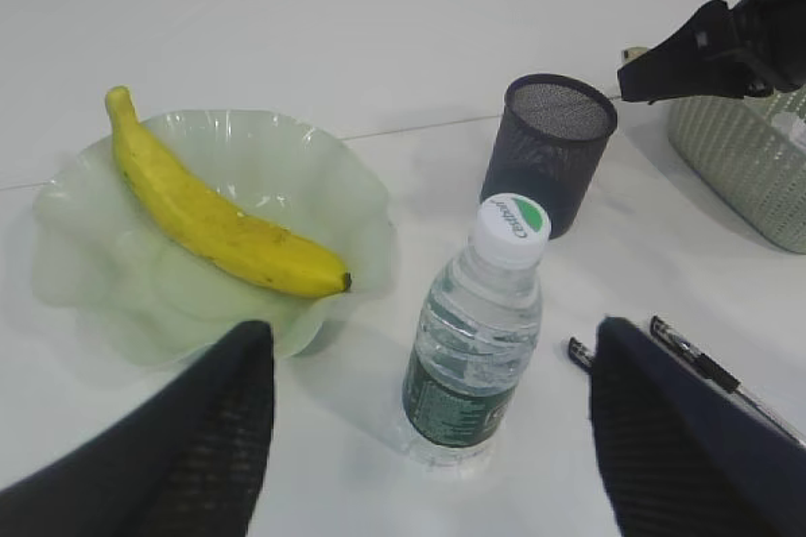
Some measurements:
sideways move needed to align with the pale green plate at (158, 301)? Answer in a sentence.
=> The lateral shift required before the jaws line up with the pale green plate at (158, 301) is 17.4 centimeters left.
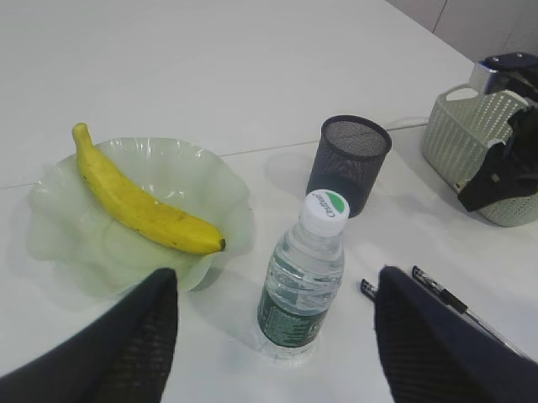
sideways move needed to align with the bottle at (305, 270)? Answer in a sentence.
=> The lateral shift required before the jaws line up with the bottle at (305, 270) is 2.2 centimeters right.
